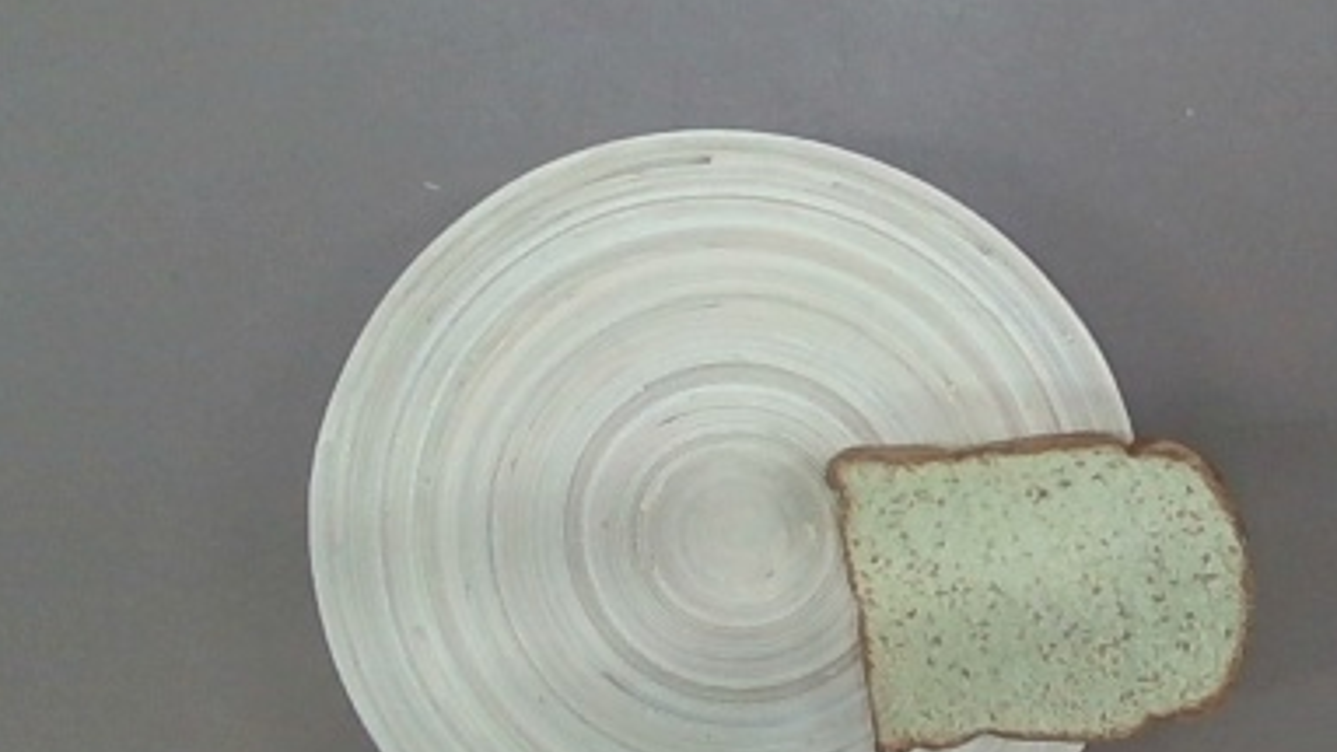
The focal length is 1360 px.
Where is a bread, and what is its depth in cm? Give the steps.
Position in the image: (1055, 589)
Edges: (859, 604), (1246, 571)
Size in pixels = sqrt((1246 - 859)^2 + (604 - 571)^2) = 388 px
True size: about 13.8 cm
Distance from the camera = focal length * true size / size in pixels = 1360 * 13.8 / 388 = 48.4 cm
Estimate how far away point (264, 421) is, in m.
0.512
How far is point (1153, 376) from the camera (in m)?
0.516
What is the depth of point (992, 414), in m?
0.495
